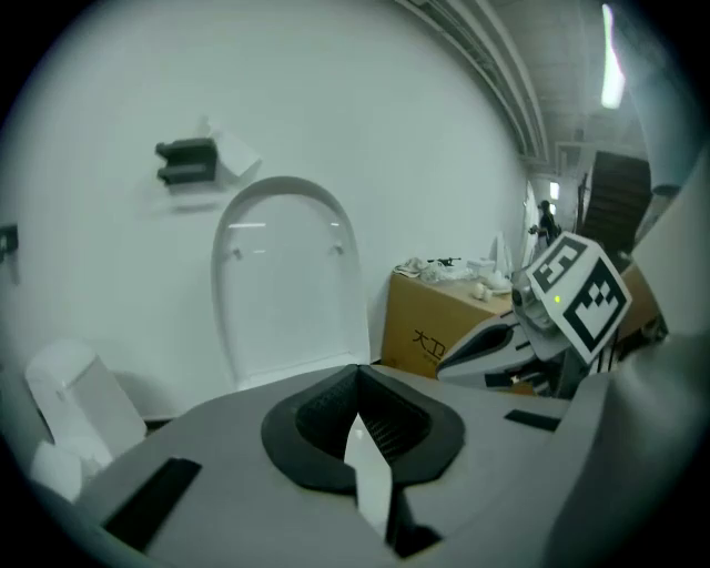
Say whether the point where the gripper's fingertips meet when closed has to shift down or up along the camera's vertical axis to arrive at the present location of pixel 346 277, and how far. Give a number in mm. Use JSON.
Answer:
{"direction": "up", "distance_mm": 68}

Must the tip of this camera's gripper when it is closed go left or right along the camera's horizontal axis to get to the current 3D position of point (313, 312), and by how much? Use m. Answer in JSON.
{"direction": "left", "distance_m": 0.122}

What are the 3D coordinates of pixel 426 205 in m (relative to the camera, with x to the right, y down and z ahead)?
(0.384, -0.421, 0.823)

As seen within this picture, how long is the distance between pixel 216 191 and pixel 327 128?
1.419ft

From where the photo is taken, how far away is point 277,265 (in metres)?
0.39

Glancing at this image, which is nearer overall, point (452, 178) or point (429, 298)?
point (429, 298)

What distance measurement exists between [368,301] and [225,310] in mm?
599

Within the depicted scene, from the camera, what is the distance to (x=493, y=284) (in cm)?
68.3

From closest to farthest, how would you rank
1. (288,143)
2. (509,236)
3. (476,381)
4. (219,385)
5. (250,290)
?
1. (476,381)
2. (250,290)
3. (288,143)
4. (219,385)
5. (509,236)

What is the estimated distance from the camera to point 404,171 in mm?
689

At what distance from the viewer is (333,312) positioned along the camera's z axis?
1.522 feet

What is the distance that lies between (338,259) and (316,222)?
0.11m

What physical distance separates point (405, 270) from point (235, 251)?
0.72 m

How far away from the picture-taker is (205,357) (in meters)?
0.48

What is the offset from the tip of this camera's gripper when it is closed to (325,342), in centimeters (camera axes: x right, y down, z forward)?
(-9.5, 11.9, 36.0)

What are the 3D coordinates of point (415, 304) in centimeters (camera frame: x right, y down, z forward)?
(26.3, 9.3, 71.1)

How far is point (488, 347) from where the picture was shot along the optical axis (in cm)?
16.5

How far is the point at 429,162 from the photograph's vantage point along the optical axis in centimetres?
74.8

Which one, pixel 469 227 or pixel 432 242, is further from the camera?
pixel 469 227

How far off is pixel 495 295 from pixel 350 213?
27.96 inches

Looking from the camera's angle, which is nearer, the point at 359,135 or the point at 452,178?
the point at 359,135

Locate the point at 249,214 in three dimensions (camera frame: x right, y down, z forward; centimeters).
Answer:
(-24.7, -16.0, 33.6)

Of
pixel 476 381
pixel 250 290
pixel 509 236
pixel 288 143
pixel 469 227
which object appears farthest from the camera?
pixel 509 236

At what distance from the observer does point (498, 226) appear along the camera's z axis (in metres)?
1.50

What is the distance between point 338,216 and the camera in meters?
0.43

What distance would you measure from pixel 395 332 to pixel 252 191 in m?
0.82

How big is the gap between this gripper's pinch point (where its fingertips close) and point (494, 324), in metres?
0.16
